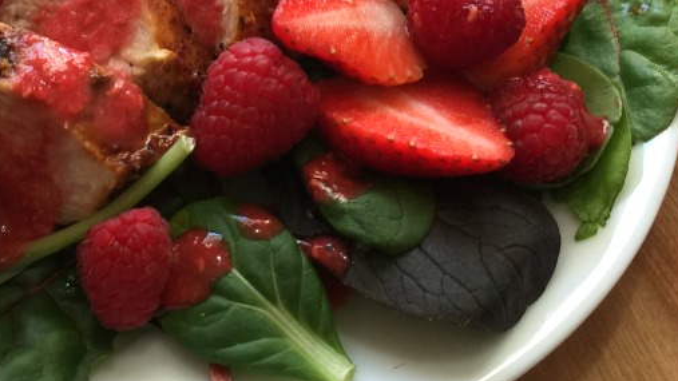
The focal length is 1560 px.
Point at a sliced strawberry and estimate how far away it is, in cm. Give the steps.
Location: (413, 127)
Opposite edges: (320, 112), (510, 143)
Span in pixels = sqrt((510 - 320)^2 + (143 - 112)^2) = 193 px
Physical span: about 4.6 cm
Depth = focal length * physical span / span in pixels = 1560 * 4.6 / 193 = 37.2 cm
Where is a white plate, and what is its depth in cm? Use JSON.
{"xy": [155, 376], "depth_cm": 35.1}
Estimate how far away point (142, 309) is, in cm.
35.1
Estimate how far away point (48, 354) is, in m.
0.35
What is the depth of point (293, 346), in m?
0.35
